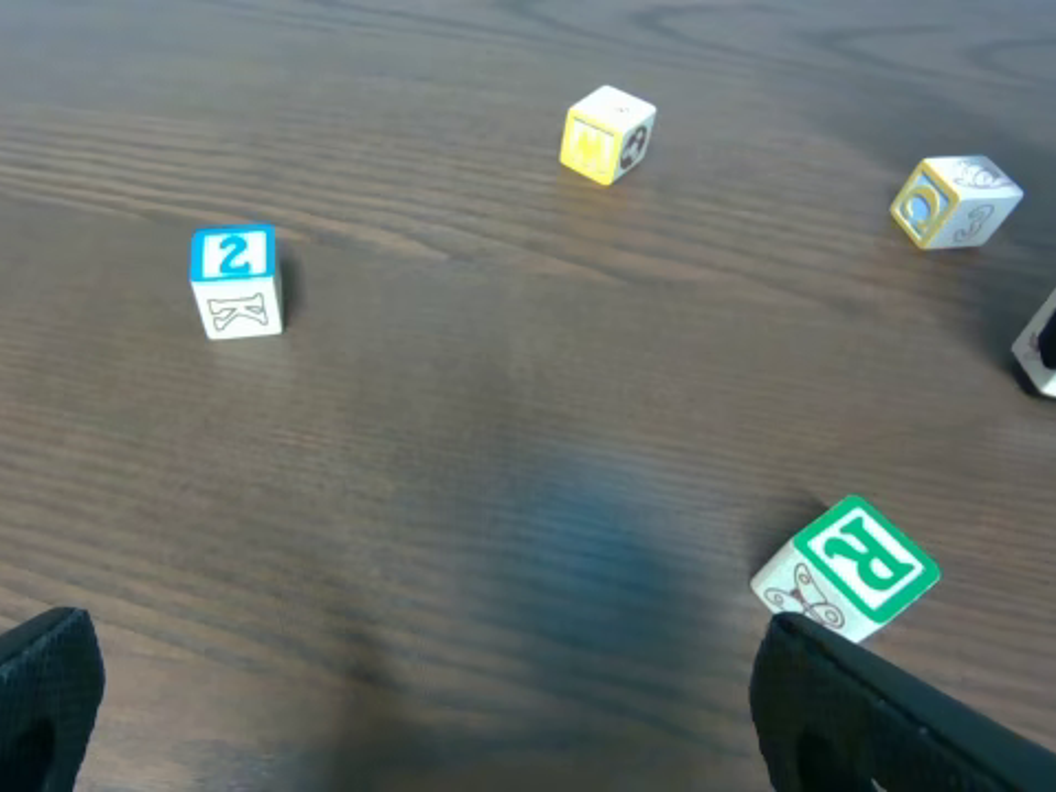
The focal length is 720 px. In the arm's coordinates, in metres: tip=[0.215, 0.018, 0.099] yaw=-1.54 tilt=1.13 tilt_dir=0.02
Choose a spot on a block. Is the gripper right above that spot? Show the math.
Block: at (848, 573)
Spot straight below the gripper: below the picture
Gap right in the picture ≈ 0.119 m
Gap up in the picture ≈ 0.049 m
Picture right, in the arm's axes = (cos(yaw), sin(yaw)) = (cos(-1.54), sin(-1.54)) = (0.031, -1.000)
Picture up, in the arm's axes = (-sin(yaw), cos(yaw)) = (1.000, 0.031)
Move = gap right × picture right + gap up × picture up = 0.119 × (0.031, -1.000) + 0.049 × (1.000, 0.031) = (0.053, -0.117) m
Target = tip + move = (0.215, 0.018) + (0.053, -0.117) = (0.268, -0.099) m
Distance to move = √(0.053² + (-0.117)²) = 0.128 m
Lined up (within 0.02 m)? 0.128 ≥ 0.02, so no
